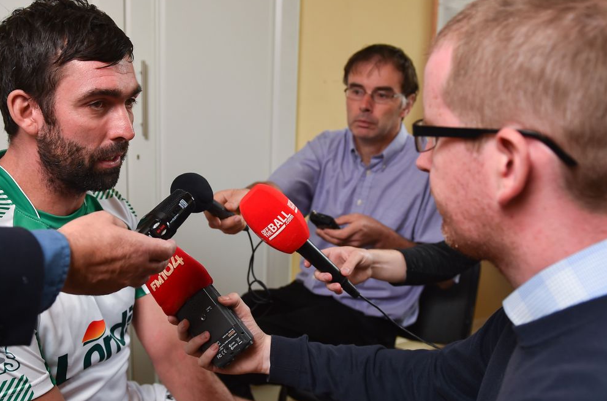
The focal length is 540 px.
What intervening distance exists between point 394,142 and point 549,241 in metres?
1.67

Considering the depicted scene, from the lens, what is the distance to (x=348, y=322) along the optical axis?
2.03 m

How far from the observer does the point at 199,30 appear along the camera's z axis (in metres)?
2.45

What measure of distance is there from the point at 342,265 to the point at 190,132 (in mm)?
1284

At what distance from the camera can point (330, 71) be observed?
2.80 m

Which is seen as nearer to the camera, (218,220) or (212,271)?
(218,220)

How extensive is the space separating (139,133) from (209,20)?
615 mm

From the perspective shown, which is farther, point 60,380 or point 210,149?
point 210,149

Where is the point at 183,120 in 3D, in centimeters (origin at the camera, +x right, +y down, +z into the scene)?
(-55, -37, 247)

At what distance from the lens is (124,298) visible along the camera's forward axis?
1.37m

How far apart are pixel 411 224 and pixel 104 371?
1.41 m

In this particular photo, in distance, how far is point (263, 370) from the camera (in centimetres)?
114

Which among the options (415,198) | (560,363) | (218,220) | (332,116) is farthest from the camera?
(332,116)

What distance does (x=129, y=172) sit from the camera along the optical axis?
2382 mm

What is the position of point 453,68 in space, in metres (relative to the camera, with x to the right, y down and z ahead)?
(0.23, -0.20, 0.82)

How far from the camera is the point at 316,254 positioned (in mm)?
1271

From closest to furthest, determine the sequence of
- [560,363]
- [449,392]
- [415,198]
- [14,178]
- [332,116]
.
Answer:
[560,363] → [449,392] → [14,178] → [415,198] → [332,116]

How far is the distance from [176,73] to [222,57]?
24cm

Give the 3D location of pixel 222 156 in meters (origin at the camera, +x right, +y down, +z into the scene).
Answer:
(-0.39, -0.21, 2.60)

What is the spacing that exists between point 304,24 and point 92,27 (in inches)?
60.1

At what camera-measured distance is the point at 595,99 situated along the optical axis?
690mm

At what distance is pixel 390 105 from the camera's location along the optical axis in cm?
238

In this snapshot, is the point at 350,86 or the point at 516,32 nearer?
the point at 516,32
